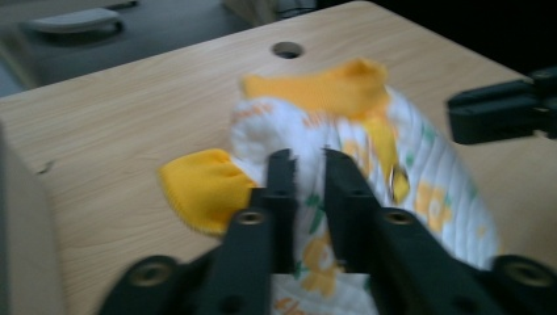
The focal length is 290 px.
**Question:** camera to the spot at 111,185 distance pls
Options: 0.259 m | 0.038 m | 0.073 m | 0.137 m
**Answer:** 0.259 m

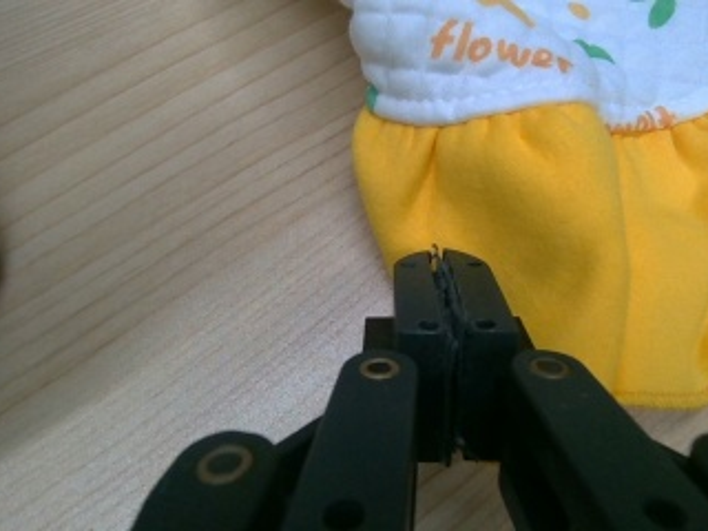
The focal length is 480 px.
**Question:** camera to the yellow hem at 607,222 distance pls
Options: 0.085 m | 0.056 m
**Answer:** 0.085 m

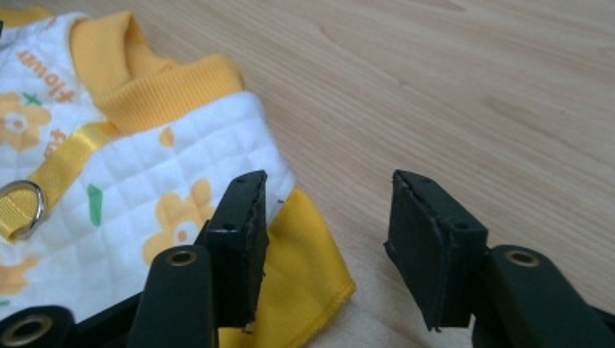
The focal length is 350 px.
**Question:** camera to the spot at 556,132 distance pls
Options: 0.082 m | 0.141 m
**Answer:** 0.141 m

